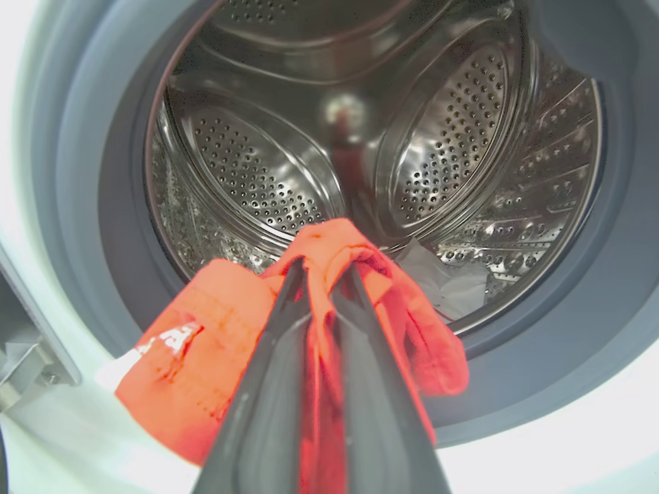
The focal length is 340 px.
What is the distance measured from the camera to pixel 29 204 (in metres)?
0.155

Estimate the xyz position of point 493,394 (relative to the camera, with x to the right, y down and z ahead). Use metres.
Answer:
(0.127, 0.115, 0.263)

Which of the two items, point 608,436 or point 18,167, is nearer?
point 18,167

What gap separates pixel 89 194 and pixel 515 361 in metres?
0.308

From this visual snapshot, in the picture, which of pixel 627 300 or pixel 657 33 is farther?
pixel 627 300

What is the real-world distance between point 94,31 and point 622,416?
0.368m

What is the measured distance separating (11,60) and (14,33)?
10mm

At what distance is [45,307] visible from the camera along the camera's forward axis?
18.2 centimetres

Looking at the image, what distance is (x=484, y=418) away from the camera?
253 mm

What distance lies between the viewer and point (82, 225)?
0.533 ft

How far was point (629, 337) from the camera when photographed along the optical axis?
204 millimetres

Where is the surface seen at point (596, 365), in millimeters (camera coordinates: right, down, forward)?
(176, 78, 219)

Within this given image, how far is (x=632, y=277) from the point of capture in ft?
0.675

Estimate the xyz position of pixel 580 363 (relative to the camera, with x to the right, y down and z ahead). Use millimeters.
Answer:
(172, 80, 228)

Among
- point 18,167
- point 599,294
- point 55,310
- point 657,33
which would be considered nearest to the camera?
point 657,33

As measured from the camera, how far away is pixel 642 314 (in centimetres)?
19.7

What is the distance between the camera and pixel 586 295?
0.794 ft

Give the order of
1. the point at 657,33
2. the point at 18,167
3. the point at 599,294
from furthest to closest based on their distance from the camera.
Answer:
the point at 599,294, the point at 18,167, the point at 657,33

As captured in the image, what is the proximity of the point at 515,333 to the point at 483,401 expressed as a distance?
0.211ft

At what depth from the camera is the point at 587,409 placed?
22.7cm

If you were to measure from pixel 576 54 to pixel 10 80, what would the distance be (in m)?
0.261

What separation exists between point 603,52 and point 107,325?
0.976ft

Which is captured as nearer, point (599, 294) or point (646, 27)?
point (646, 27)
